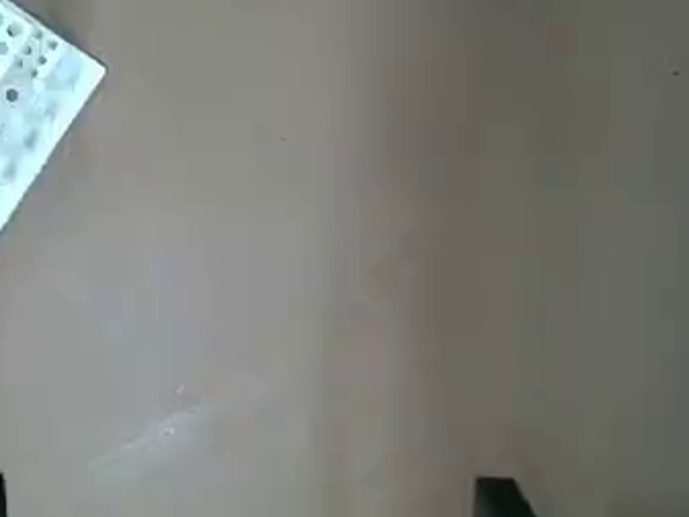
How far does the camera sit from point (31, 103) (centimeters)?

57 centimeters.

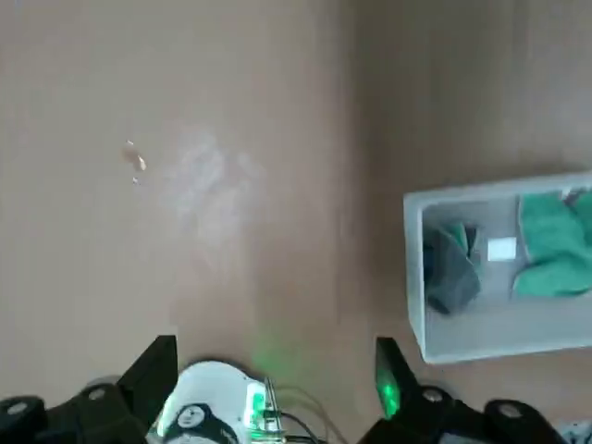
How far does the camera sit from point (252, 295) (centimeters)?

60 centimeters.

